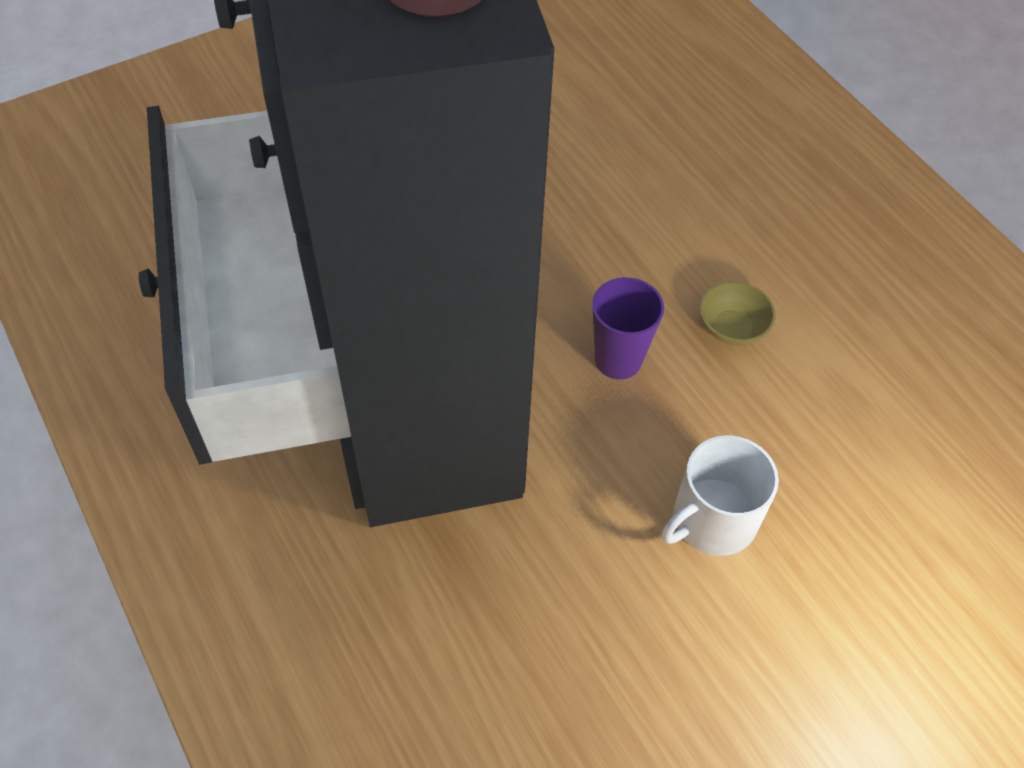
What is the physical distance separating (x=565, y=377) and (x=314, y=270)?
0.492 meters

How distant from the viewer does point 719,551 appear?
112.7cm

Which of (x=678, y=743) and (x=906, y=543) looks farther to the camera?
(x=906, y=543)

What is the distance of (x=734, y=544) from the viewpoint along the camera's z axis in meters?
1.115

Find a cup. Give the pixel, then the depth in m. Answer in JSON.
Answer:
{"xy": [624, 314], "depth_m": 1.243}

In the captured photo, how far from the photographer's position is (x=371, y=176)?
0.722 metres

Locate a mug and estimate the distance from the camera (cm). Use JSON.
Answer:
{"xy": [727, 488], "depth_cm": 117.4}

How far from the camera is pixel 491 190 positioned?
0.760 m

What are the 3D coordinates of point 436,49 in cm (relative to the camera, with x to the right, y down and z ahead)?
(-4.6, -20.6, 67.2)

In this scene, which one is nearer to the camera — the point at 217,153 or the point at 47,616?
the point at 217,153

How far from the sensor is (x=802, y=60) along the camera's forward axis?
155.9 cm

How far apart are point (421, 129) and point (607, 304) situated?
55.5 centimetres

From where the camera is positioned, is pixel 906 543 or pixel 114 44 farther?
pixel 114 44

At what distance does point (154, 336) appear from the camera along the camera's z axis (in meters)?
1.272

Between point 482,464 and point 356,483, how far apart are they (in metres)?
0.129

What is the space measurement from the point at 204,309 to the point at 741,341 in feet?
1.938

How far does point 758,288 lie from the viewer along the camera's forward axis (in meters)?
1.289

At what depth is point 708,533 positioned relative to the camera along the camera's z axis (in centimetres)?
110.1

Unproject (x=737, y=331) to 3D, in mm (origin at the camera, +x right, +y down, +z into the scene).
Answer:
(266, -62, 1289)
